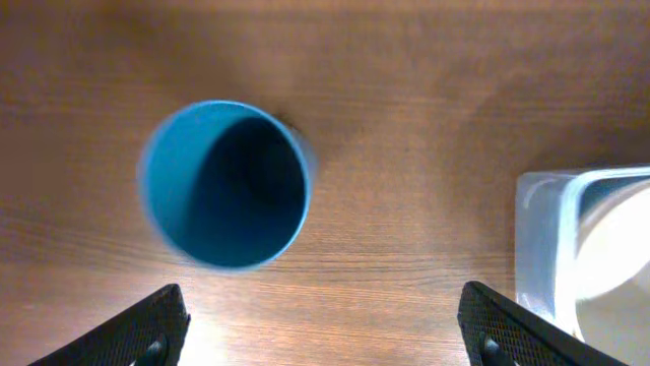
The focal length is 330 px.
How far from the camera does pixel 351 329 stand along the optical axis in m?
0.36

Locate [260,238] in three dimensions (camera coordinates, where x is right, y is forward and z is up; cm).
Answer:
(-4.7, 24.0, -4.0)

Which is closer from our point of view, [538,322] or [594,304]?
[538,322]

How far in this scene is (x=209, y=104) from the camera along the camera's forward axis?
0.550 ft

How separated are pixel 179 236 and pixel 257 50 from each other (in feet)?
0.70

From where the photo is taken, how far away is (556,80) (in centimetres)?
30.9

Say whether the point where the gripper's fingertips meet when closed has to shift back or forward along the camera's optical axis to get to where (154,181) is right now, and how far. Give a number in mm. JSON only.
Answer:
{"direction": "forward", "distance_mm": 88}

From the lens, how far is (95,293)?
378mm

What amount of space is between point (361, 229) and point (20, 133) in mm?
387

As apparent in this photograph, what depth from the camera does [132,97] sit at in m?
0.34

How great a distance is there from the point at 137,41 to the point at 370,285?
350 mm

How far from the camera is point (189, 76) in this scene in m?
0.34

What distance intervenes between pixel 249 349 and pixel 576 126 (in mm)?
411

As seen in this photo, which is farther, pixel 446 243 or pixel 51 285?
pixel 51 285

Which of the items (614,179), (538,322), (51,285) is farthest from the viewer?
(51,285)

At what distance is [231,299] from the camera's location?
0.37 meters

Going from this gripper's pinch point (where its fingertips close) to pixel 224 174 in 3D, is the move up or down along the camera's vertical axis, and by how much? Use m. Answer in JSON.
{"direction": "up", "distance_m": 0.042}

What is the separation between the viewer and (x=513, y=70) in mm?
311

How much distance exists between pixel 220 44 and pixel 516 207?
33.7 centimetres

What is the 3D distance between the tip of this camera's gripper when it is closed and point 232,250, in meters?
0.13

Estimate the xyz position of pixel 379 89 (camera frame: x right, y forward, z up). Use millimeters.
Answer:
(53, 323, 92)

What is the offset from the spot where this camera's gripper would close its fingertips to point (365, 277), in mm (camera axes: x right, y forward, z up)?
(43, 255, -65)

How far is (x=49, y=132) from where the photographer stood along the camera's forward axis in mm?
357

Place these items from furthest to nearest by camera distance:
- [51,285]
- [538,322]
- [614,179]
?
[51,285]
[614,179]
[538,322]

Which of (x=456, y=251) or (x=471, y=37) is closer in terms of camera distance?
(x=471, y=37)

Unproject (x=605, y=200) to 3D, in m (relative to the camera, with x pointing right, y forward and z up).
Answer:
(0.204, 0.237, -0.012)

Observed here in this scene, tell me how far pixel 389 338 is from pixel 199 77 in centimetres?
34.0
